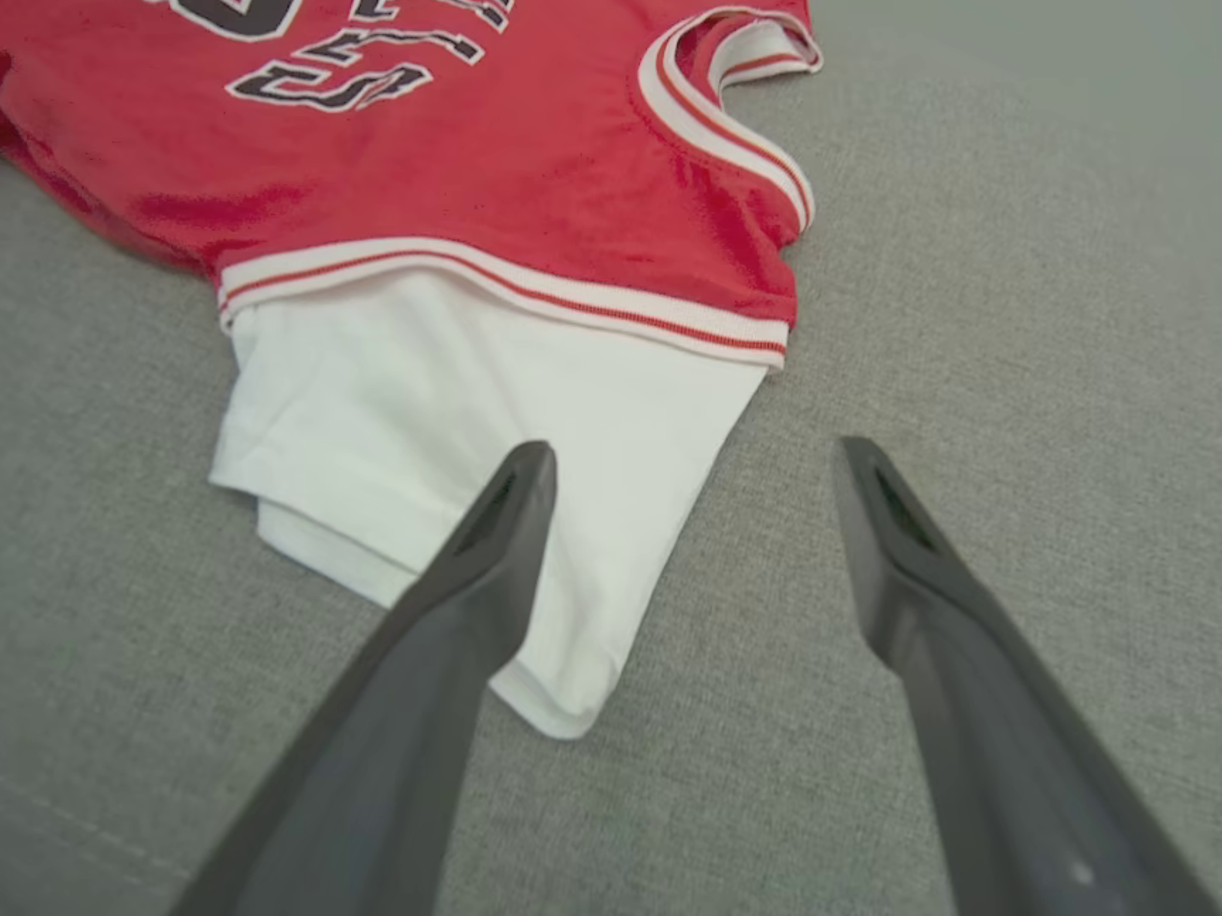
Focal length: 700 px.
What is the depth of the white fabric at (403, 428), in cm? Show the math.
Actual size ≈ 12.4 cm
Edge pixels: (235, 347), (667, 556)
Apparent size = √((667 − 235)² + (556 − 347)²) = 480 px
Distance = focal length × actual size / apparent size = 700 × 12.4 / 480 = 18.1 cm
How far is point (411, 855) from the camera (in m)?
0.063
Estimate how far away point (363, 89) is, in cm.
25.1
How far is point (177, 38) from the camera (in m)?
0.251
